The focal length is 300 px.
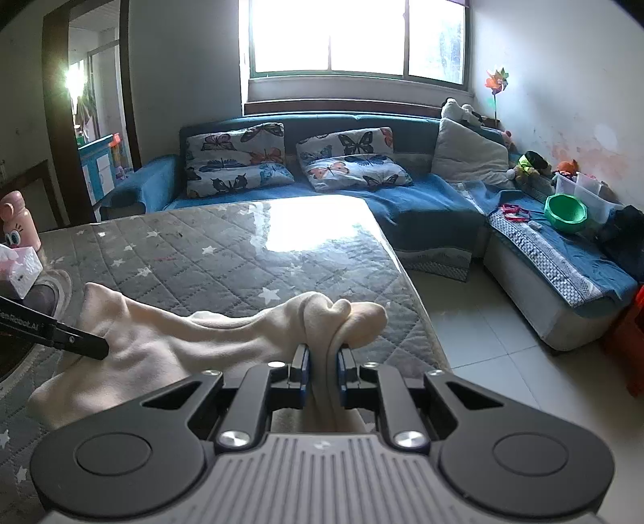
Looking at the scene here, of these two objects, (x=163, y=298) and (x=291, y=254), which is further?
(x=291, y=254)

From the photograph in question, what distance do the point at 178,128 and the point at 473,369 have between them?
7.049 feet

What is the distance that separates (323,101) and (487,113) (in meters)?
1.48

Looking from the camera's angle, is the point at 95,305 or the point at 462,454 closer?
the point at 462,454

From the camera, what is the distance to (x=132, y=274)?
0.37 meters

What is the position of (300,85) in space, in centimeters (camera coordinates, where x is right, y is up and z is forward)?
(-17.3, 159.1, 209.2)

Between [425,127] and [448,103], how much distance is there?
355 mm

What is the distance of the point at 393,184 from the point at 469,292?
0.73 m

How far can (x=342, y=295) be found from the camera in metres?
0.33

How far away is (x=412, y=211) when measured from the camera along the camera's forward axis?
1.35 metres

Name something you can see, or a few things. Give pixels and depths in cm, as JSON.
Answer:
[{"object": "sofa", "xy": [422, 198], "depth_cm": 144.8}, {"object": "bowl", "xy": [565, 211], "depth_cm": 117.0}]

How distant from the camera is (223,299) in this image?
0.32 metres

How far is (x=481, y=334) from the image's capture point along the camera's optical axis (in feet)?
3.83

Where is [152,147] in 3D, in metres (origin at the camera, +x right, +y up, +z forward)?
(-1.163, 0.907, 1.680)

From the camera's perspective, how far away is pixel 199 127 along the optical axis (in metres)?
1.61

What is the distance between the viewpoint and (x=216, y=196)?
1472 millimetres

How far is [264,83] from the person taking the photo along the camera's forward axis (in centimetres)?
204.5

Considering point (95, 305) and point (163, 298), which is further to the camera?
point (163, 298)
